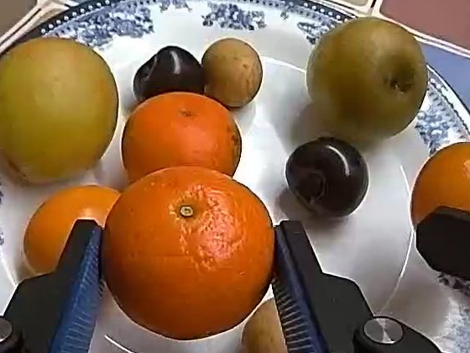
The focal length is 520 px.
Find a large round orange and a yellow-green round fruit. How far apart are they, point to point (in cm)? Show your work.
Large round orange: pixel (185, 258), depth ≈ 9.7 cm
Yellow-green round fruit: pixel (50, 98), depth ≈ 15.7 cm
Difference across the image ≈ 5.3 cm
Depth difference = 15.7 − 9.7 = 6.0 cm
Straight-line distance = √(difference across the image² + depth difference²) = √(5.3² + 6.0²) = 8.0 cm
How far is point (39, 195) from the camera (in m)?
0.175
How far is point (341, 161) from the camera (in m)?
0.167
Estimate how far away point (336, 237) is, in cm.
17.3
